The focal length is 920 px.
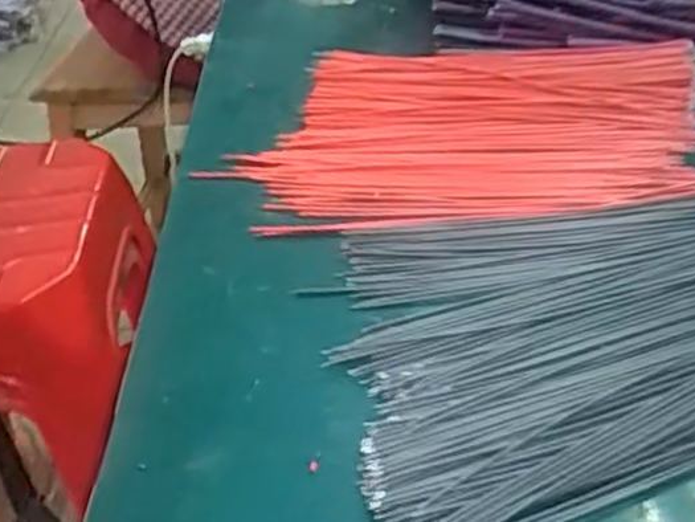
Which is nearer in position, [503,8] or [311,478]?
[311,478]

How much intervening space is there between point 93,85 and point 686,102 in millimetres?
995

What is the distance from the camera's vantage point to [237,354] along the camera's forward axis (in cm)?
30.6

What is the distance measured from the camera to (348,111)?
42.9 cm

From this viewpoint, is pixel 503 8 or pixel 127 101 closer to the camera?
pixel 503 8

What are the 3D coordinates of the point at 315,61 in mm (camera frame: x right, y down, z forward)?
(-16, -100, 460)

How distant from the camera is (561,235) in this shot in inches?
13.47

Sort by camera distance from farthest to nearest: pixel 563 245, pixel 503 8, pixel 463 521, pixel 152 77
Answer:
pixel 152 77, pixel 503 8, pixel 563 245, pixel 463 521

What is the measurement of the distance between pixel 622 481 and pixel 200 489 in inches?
4.66

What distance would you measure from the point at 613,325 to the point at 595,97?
0.509 feet

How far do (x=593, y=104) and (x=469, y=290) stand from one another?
138 millimetres

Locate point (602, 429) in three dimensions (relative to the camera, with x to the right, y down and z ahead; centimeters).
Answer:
(7.2, 4.8, 25.6)

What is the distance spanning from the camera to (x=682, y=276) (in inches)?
12.19

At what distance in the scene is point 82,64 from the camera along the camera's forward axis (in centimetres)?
123.9

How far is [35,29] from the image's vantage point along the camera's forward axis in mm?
2601

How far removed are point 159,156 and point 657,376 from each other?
141.7 cm

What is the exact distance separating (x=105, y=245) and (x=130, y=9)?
0.366 metres

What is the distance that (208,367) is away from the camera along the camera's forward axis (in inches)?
11.83

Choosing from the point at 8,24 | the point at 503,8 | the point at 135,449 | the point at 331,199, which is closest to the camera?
the point at 135,449

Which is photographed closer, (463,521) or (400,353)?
(463,521)

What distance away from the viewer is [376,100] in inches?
16.94

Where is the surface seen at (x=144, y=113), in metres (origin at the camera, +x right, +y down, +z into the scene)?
(-0.251, -0.183, 1.146)

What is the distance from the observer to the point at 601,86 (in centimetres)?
41.6
